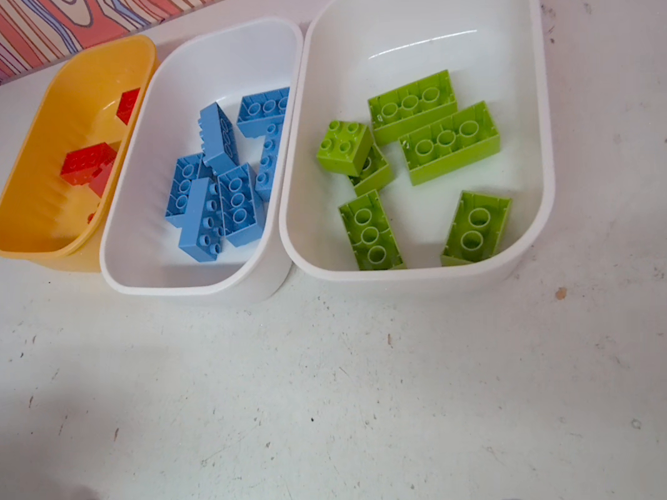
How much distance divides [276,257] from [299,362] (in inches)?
3.01

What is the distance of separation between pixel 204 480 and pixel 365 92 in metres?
0.331

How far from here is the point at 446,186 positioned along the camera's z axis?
0.332 metres

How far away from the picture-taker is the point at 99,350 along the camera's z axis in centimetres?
38.0

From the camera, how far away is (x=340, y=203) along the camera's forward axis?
0.353 metres

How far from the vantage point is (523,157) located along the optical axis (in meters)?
0.314

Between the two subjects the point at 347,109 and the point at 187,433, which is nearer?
the point at 187,433

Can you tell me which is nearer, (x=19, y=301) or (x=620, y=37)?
(x=620, y=37)

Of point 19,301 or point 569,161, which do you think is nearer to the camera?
point 569,161

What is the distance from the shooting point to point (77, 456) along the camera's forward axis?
1.119ft

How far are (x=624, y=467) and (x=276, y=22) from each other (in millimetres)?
387

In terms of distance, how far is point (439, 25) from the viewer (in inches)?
14.88

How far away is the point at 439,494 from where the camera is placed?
0.249 meters

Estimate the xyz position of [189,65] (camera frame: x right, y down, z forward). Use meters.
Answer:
(-0.144, -0.169, 0.420)

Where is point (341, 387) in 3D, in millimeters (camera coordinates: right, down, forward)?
(4, 92, 295)

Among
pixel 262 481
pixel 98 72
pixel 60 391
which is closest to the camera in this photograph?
pixel 262 481

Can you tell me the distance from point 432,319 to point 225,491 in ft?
0.619

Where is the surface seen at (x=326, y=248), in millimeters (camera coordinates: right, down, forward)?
(-7, 0, 332)

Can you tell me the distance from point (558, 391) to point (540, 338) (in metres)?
0.031

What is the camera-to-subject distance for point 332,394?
29.5 cm

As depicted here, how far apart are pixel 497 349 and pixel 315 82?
0.234 meters

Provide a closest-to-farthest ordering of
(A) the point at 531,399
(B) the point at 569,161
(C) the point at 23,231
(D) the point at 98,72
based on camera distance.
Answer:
(A) the point at 531,399 < (B) the point at 569,161 < (C) the point at 23,231 < (D) the point at 98,72

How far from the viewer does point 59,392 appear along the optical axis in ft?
1.235
